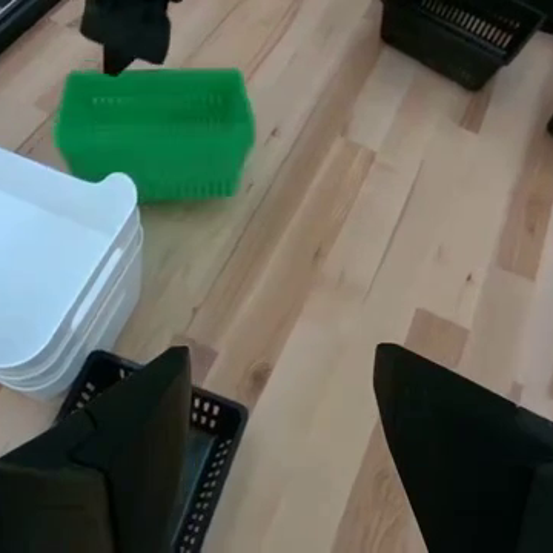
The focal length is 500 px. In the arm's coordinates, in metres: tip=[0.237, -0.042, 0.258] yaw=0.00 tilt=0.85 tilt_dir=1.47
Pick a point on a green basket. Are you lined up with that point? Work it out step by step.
Green basket: pixel (165, 106)
Spot straight below the gripper: (212, 484)
Gap right in the image ≈ -0.052 m
Gap up in the image ≈ 0.322 m
Image right, in the arm's axes = (cos(yaw), sin(yaw)) = (cos(0.00), sin(0.00)) = (1.000, 0.000)
Image up, in the arm's axes = (-sin(yaw), cos(yaw)) = (0.000, 1.000)
Move = gap right · image right + gap up · image up = -0.052 · (1.000, 0.000) + 0.322 · (0.000, 1.000) = (-0.052, 0.322) m
Target = tip + move = (0.237, -0.042) + (-0.052, 0.322) = (0.185, 0.280) m
Length of the move = √((-0.052)² + 0.322²) = 0.326 m
Lined up (within 0.02 m)? 0.326 ≥ 0.02, so no
